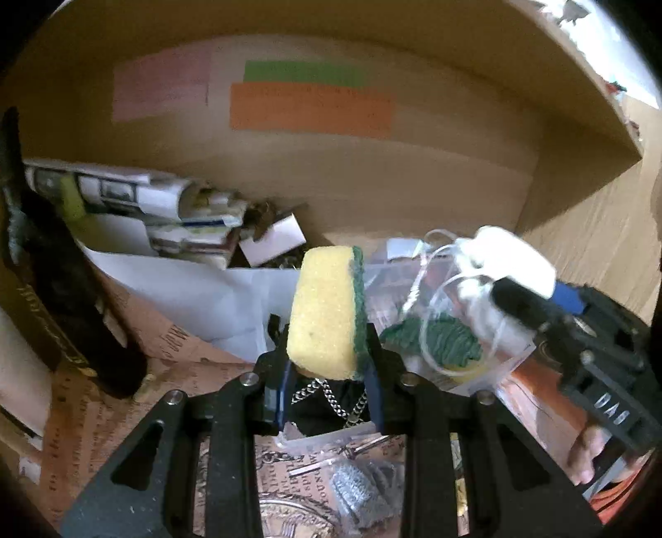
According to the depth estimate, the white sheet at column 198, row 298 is twenty-one centimetres from the camera.
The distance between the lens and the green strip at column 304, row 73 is twenty-three centimetres.
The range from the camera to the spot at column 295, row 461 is sixteen centimetres.
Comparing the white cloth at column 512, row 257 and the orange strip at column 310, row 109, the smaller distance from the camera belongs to the white cloth.
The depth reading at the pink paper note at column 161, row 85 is nineteen centimetres.
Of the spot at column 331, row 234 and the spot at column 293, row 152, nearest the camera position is the spot at column 293, row 152.
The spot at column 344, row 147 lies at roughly thirty centimetres from the camera.
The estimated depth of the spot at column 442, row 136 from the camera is thirty centimetres.
